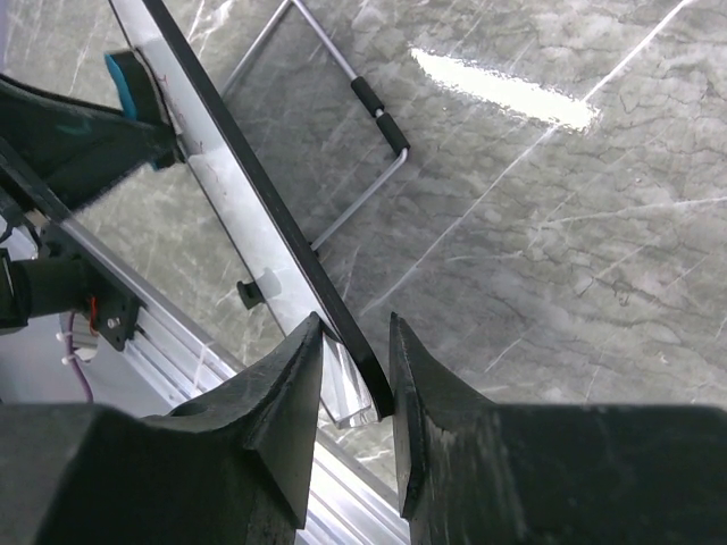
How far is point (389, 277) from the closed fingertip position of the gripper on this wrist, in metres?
0.150

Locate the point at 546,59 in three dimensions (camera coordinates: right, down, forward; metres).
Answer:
(0.091, -0.110, 0.231)

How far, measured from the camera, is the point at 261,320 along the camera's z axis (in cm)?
36.7

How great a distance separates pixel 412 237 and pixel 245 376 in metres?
0.204

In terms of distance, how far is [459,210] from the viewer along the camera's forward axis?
0.874 feet

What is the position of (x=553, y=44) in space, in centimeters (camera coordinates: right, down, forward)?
(9.4, -11.7, 22.9)

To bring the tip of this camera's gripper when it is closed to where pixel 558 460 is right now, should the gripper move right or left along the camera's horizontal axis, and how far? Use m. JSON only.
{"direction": "right", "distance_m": 0.018}

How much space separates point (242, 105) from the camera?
35.0cm

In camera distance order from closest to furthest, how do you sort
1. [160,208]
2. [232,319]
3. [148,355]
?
[232,319], [160,208], [148,355]

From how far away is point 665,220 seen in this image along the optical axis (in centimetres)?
21.3

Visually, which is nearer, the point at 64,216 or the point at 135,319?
the point at 64,216

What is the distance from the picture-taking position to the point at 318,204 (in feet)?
1.055

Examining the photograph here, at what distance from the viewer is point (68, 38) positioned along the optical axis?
0.472m

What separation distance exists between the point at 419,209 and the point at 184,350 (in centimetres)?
28.0

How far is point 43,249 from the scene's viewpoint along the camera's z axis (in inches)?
21.03

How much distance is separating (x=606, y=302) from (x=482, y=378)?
0.276 feet

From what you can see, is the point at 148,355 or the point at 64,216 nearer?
the point at 64,216

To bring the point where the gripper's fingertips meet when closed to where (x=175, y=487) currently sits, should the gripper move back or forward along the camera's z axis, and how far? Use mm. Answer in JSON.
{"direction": "back", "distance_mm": 101}

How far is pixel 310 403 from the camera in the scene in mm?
114

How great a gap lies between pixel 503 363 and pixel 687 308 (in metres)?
0.097

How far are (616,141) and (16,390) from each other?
0.830 metres

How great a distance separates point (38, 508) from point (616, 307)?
24.7 cm

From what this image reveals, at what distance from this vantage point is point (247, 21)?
0.337m

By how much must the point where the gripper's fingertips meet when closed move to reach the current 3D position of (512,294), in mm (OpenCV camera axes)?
(86, -4, 106)

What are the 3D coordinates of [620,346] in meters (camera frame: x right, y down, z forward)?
(0.128, 0.040, 0.229)

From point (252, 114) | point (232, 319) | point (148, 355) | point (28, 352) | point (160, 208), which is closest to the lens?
point (252, 114)
